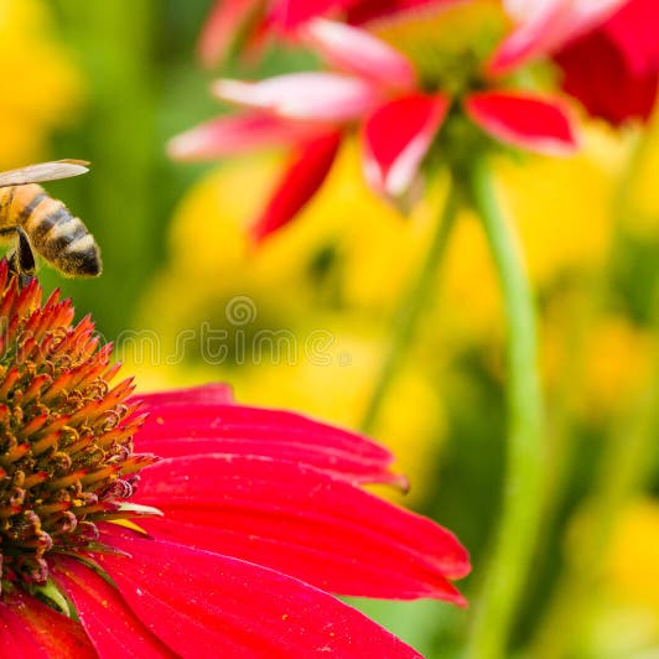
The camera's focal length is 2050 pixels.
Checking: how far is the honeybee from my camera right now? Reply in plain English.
Depth: 155 millimeters.

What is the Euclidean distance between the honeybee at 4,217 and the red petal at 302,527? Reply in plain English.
About 36 millimeters apart.

